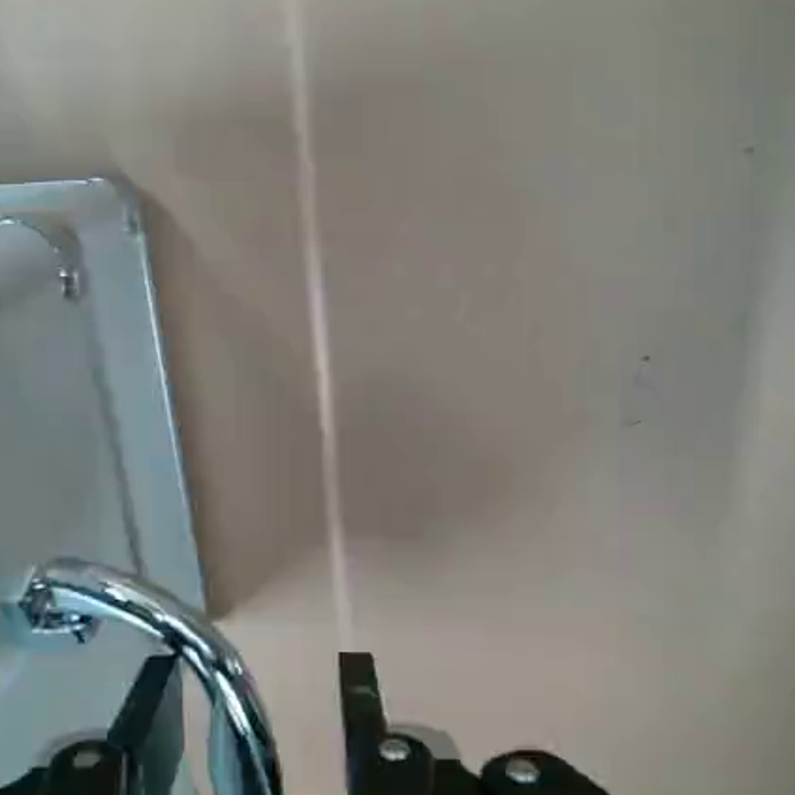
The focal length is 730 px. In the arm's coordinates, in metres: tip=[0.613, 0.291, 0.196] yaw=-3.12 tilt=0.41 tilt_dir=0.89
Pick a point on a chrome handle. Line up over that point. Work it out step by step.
Chrome handle: pixel (205, 658)
Spot straight below the gripper: (402, 383)
Offset right in the image ≈ -0.012 m
Offset up in the image ≈ 0.006 m, ignoring height (the point only appears below the landing spot because of the viewpoint)
Image right, in the arm's axes = (cos(yaw), sin(yaw)) = (cos(-3.12), sin(-3.12)) = (-1.000, -0.022)
Image up, in the arm's axes = (-sin(yaw), cos(yaw)) = (0.022, -1.000)
Move = offset right × image right + offset up × image up = -0.012 × (-1.000, -0.022) + 0.006 × (0.022, -1.000) = (0.012, -0.006) m
New position = tip + move = (0.613, 0.291) + (0.012, -0.006) = (0.625, 0.285) m
Length of the move = √(0.012² + (-0.006)²) = 0.013 m
Lined up before moving (within 0.02 m)? 0.013 < 0.02, so yes
